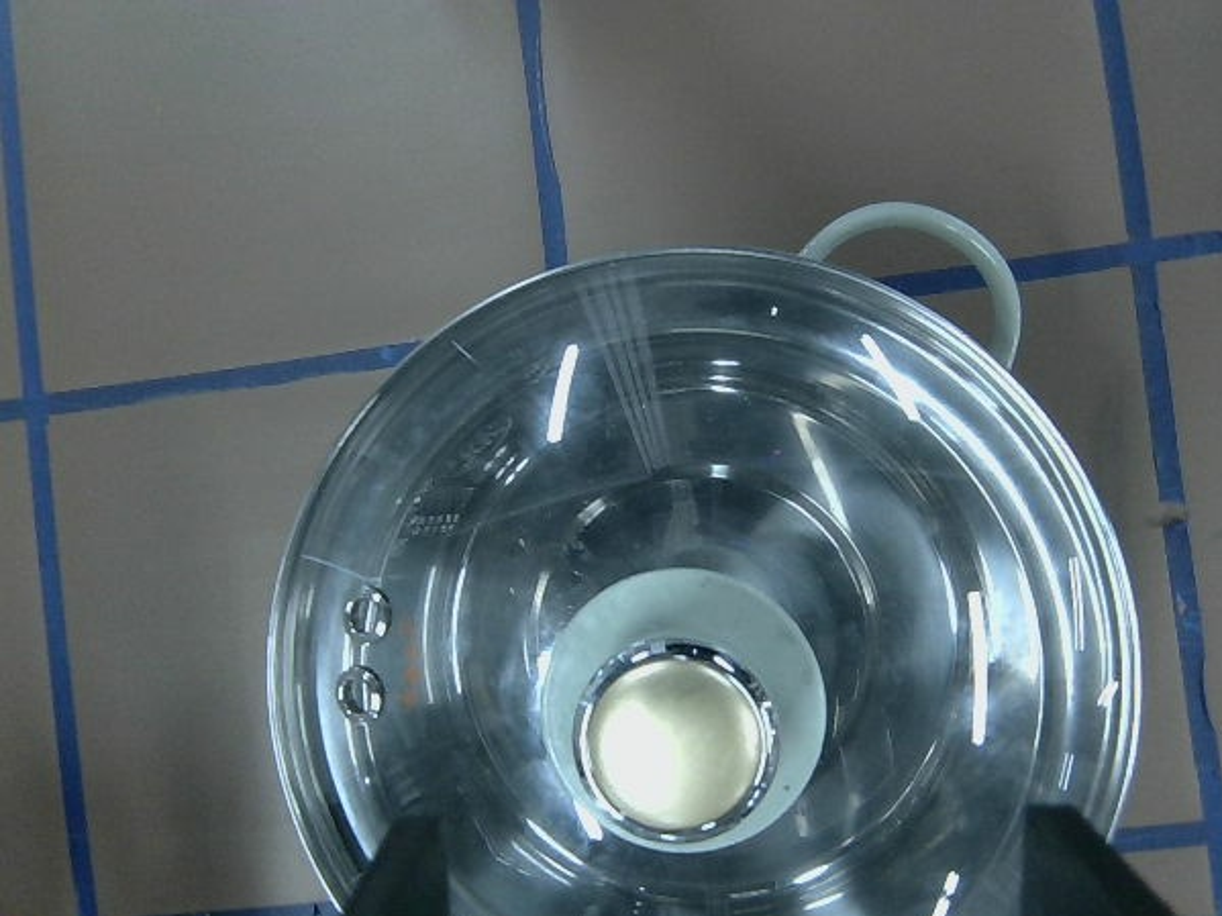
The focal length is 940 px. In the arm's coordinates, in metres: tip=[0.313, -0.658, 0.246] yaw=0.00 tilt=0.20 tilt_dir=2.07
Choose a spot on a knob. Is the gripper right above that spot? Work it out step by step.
Knob: at (678, 747)
Going straight down, the gripper lands at: (734, 782)
Gap right in the image ≈ -0.012 m
Gap up in the image ≈ 0.008 m
Image right, in the arm's axes = (cos(yaw), sin(yaw)) = (cos(0.00), sin(0.00)) = (1.000, 0.000)
Image up, in the arm's axes = (-sin(yaw), cos(yaw)) = (0.000, 1.000)
Move = gap right × image right + gap up × image up = -0.012 × (1.000, 0.000) + 0.008 × (0.000, 1.000) = (-0.012, 0.008) m
Target = tip + move = (0.313, -0.658) + (-0.012, 0.008) = (0.301, -0.650) m
Length of the move = √((-0.012)² + 0.008²) = 0.014 m
Lined up (within 0.02 m)? 0.014 < 0.02, so yes
